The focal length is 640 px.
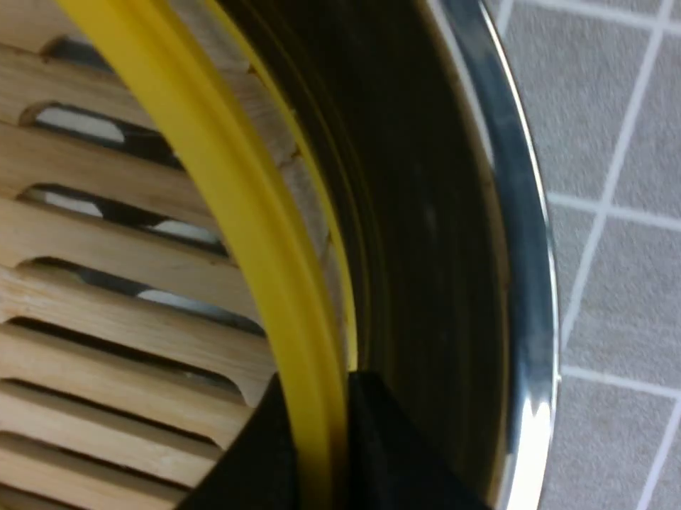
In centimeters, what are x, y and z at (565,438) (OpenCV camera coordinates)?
(6.4, 5.3, 18.7)

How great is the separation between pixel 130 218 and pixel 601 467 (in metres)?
0.148

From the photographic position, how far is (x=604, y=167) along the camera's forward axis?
169mm

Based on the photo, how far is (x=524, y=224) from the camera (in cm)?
14.1

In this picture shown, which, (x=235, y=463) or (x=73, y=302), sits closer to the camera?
(x=235, y=463)

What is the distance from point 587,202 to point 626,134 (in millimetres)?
19

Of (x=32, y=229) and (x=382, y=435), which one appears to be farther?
(x=32, y=229)

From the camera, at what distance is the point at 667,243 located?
0.567 ft

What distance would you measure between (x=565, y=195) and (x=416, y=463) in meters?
0.108

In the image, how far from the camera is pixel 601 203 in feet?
0.560

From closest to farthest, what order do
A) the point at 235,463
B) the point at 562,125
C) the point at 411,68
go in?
the point at 235,463, the point at 411,68, the point at 562,125

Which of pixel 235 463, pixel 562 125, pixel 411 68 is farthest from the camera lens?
pixel 562 125

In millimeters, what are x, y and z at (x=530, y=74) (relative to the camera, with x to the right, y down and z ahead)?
(47, -45, 163)

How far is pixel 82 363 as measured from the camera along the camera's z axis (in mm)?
150

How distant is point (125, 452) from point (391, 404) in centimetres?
8.3

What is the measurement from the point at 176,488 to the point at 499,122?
11.4 centimetres

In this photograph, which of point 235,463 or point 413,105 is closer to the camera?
point 235,463

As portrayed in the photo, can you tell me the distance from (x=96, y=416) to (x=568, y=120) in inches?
5.45

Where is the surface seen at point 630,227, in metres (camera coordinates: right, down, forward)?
(0.076, -0.007, 0.172)

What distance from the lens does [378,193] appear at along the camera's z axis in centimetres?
14.5

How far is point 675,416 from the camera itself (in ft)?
0.605

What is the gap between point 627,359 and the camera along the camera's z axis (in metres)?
0.180

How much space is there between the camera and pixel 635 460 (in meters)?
0.188
